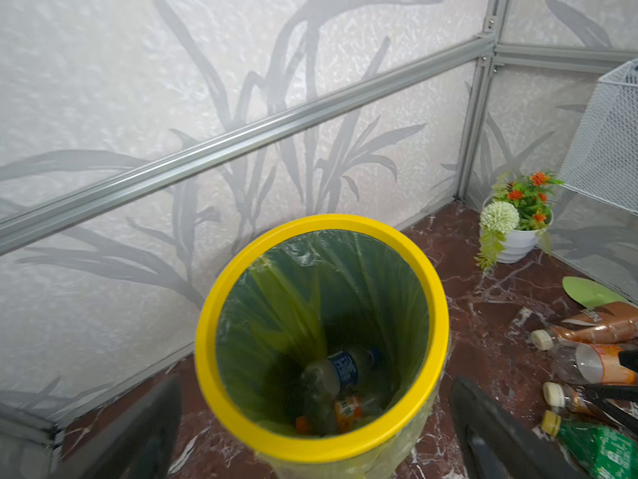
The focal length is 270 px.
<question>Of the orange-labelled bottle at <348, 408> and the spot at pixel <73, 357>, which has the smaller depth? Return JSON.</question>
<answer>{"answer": "orange-labelled bottle at <348, 408>"}</answer>
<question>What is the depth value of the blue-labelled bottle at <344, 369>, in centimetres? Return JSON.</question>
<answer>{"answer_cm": 47.3}</answer>
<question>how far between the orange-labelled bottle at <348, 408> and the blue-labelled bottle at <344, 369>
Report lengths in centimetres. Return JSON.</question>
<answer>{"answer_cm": 5.6}</answer>
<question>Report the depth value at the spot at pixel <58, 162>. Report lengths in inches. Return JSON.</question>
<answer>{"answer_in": 14.4}</answer>
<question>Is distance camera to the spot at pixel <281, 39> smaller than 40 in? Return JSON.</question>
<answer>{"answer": true}</answer>
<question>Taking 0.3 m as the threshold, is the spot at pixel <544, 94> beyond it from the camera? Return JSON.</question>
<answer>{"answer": true}</answer>
